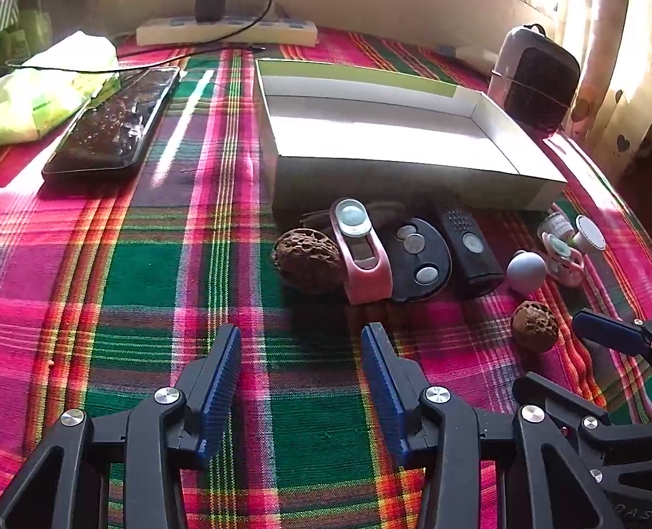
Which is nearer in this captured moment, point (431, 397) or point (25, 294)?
point (431, 397)

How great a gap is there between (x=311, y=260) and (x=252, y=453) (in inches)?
3.13

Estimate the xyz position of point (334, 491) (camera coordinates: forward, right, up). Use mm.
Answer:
(102, 5, -85)

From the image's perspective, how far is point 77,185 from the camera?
0.528 ft

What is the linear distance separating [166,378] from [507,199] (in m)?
0.241

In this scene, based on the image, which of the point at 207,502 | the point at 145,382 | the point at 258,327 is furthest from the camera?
the point at 258,327

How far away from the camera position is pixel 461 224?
0.169m

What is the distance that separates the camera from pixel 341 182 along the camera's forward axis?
16.7 cm

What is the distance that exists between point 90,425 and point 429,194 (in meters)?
0.187

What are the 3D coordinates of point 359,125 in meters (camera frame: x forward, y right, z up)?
(0.251, 0.029, 0.112)

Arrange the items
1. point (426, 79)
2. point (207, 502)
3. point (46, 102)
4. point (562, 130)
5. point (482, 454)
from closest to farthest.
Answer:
point (482, 454) → point (207, 502) → point (46, 102) → point (426, 79) → point (562, 130)

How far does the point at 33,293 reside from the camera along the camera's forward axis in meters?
0.115

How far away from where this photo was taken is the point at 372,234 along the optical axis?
14.4cm

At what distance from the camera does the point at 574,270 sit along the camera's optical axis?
0.596ft

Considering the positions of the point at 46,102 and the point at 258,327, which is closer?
the point at 258,327

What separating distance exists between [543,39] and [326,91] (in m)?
0.280

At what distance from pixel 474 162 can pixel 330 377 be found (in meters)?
0.226

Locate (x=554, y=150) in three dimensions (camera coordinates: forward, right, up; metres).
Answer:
(0.361, 0.325, 0.153)

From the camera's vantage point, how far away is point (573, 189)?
0.296 m

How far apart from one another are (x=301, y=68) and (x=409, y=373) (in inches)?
9.96

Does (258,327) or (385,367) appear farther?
(258,327)

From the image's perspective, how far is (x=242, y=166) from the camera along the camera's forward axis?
19.5cm

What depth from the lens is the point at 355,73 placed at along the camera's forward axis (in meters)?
0.257
